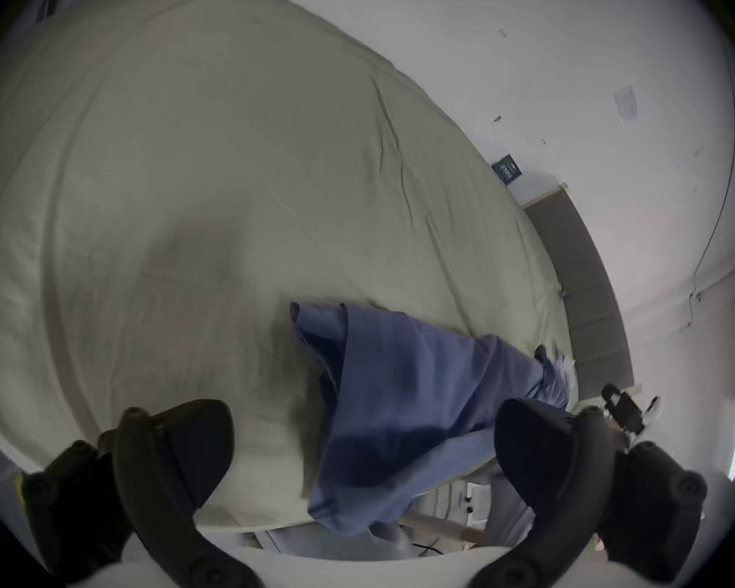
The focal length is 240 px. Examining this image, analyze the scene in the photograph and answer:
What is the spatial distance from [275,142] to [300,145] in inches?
1.10

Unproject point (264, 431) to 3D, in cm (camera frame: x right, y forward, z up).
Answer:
(-5.6, 11.1, -7.5)

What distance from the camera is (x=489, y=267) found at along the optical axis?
0.364 metres

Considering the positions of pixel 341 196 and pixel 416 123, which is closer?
pixel 341 196

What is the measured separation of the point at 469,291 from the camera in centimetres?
28.9

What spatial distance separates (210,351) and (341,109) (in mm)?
354

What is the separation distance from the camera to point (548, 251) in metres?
1.033

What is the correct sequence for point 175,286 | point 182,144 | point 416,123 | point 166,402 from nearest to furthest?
point 166,402 → point 175,286 → point 182,144 → point 416,123

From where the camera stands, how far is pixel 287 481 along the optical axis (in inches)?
4.20

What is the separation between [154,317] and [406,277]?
0.198 metres

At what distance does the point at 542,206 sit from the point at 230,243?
155.5 centimetres

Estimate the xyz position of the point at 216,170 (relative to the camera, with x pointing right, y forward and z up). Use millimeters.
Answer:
(-115, 145, 93)

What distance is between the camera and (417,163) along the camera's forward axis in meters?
0.355

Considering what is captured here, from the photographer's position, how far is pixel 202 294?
4.55 inches

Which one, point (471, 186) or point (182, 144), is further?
point (471, 186)

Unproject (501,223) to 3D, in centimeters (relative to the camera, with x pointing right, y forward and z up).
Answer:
(34.8, 55.0, 18.1)

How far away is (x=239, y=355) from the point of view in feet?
0.389

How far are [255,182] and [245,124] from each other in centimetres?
8.3

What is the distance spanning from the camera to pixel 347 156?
24.5 cm

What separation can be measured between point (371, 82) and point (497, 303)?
1.928ft

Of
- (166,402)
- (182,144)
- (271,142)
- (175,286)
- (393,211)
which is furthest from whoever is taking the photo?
(393,211)

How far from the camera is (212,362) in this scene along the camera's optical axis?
10.7 cm

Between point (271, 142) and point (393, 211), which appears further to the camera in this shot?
point (393, 211)
